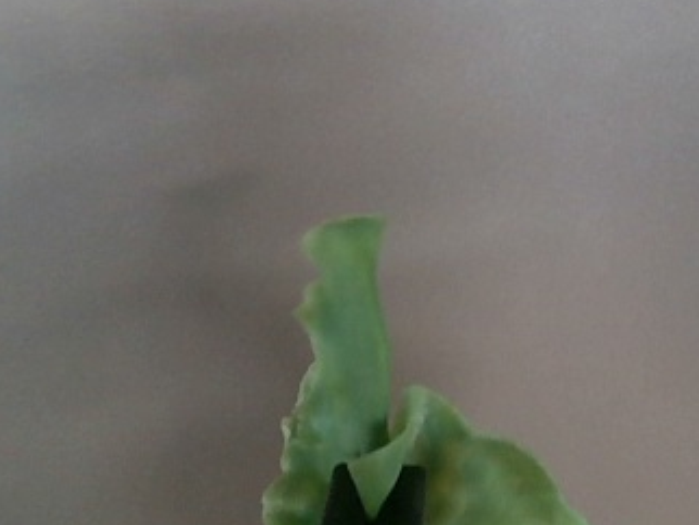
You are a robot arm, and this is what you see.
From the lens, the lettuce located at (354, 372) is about 6 inches away.
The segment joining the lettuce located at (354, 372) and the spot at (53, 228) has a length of 8 inches.
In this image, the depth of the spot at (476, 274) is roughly 12 inches.
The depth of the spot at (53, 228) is 12 inches.
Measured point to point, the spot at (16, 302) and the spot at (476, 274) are 7 inches apart.
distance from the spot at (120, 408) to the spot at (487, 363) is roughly 6 inches
